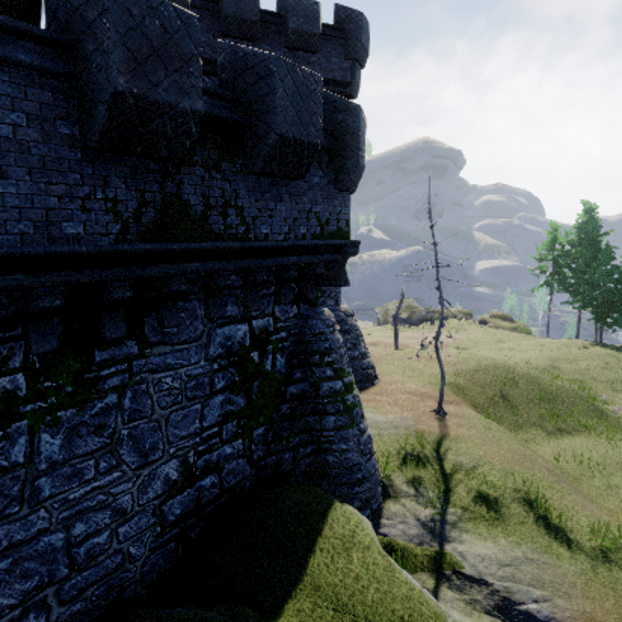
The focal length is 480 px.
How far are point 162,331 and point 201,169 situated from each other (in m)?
2.68

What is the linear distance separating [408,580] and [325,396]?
13.4 ft

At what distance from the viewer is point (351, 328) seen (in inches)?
838

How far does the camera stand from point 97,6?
5467mm

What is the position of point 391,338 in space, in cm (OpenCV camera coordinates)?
(819, 267, 4858)

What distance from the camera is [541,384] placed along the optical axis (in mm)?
23603

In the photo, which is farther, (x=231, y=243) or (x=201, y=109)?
(x=231, y=243)

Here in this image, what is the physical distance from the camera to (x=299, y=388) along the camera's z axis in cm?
1103

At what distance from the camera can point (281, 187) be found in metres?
9.29

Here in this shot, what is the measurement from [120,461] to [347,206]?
7.21 metres

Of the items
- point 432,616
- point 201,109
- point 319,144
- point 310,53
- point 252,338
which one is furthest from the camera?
point 310,53

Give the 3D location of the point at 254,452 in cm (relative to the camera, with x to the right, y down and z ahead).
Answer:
(-117, 291, 1026)

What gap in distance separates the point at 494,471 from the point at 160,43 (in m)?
13.4

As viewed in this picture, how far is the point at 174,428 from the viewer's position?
8407 mm

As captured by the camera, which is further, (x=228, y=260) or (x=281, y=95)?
(x=228, y=260)

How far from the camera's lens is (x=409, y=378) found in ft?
72.2

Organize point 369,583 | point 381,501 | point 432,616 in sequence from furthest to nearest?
point 381,501, point 369,583, point 432,616

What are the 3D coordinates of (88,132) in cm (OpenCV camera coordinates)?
(-270, -219, 586)

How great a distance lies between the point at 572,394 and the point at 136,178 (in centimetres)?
2332

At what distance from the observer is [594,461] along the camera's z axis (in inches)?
691

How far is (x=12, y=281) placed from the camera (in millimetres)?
5623

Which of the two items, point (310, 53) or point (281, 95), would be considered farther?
point (310, 53)

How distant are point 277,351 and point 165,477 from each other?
133 inches
